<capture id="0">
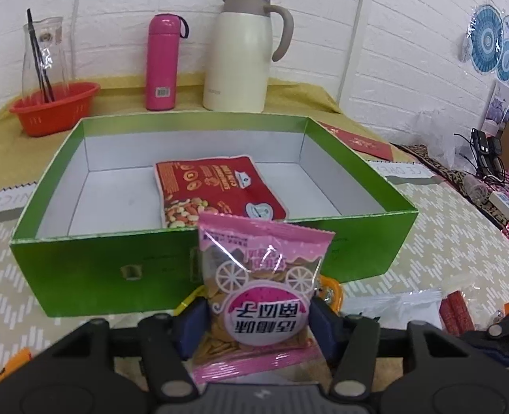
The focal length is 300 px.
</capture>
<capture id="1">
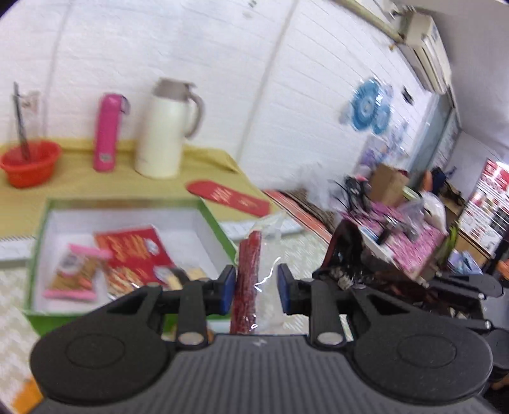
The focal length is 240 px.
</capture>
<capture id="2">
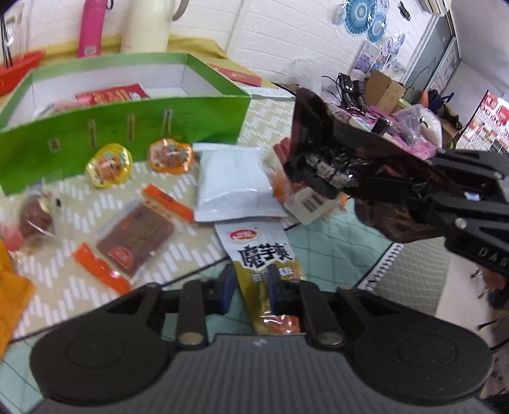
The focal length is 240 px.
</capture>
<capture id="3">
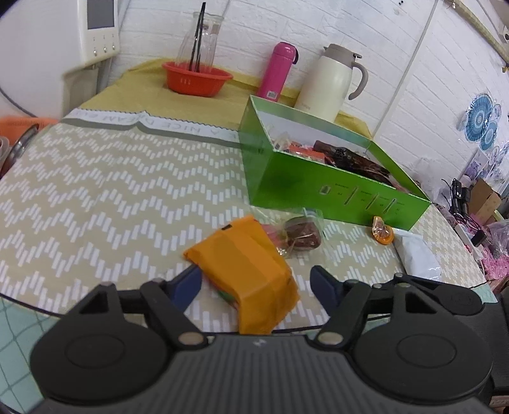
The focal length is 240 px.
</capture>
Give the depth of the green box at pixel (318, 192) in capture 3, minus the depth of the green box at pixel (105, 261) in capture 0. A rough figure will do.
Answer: 11cm
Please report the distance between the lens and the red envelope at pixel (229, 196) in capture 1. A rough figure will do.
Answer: 63cm
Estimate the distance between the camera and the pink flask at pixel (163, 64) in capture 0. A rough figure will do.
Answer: 51cm
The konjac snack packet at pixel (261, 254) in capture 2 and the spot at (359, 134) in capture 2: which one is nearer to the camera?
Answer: the spot at (359, 134) in capture 2
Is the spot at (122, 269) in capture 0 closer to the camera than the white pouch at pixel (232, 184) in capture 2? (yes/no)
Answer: yes
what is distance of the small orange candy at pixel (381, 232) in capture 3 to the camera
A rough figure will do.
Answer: 29cm
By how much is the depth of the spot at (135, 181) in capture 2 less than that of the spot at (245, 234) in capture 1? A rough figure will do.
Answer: 30cm
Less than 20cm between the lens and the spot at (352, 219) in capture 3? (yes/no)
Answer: no
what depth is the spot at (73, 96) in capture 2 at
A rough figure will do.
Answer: 23cm
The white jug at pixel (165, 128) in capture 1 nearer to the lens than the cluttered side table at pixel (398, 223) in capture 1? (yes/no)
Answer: yes
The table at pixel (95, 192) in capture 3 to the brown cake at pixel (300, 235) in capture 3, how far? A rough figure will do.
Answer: 20cm
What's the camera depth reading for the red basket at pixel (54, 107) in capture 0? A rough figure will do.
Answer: 38cm
